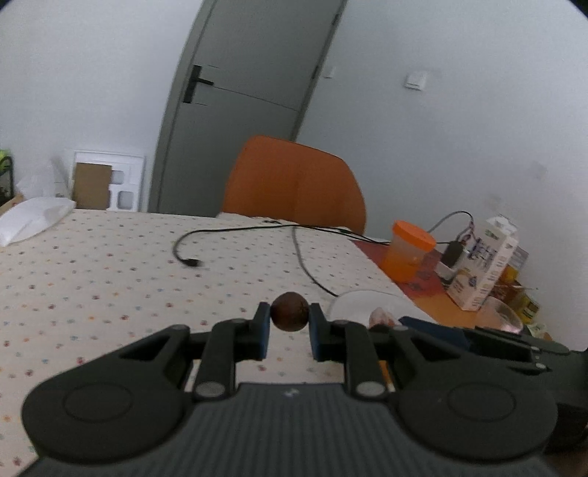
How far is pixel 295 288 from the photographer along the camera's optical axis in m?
0.392

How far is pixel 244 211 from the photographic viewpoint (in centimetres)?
67.3

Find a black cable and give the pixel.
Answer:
[228,229]

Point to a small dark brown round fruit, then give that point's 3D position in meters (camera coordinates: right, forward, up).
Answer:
(289,311), at (-0.001, 0.138, -0.034)

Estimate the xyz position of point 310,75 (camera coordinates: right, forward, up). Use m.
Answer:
(0.129, 1.547, 1.114)

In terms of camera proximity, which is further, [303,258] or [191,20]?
[191,20]

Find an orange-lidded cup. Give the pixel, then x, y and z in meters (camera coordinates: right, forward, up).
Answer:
[406, 253], at (0.230, 0.510, -0.018)

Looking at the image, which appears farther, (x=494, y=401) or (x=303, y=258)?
(x=303, y=258)

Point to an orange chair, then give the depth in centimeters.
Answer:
[294, 184], 80.1 centimeters

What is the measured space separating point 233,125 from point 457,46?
1.302 m

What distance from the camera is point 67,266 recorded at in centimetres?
25.3

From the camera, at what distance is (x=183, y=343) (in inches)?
3.32

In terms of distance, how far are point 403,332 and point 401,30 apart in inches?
59.38

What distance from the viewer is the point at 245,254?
43.1 centimetres

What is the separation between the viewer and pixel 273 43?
4.364 feet

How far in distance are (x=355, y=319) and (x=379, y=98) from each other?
1190 millimetres

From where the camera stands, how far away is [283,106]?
1596 millimetres

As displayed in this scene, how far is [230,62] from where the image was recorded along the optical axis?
50.97 inches

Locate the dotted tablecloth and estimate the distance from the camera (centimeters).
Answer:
[110,279], 27.2 centimeters

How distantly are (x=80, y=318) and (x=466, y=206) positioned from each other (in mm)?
1044

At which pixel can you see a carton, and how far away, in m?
(485,261), 0.472 m

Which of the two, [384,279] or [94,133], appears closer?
[384,279]

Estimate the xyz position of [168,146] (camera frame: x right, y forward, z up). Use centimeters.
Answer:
(-71.5, 140.1, 57.3)
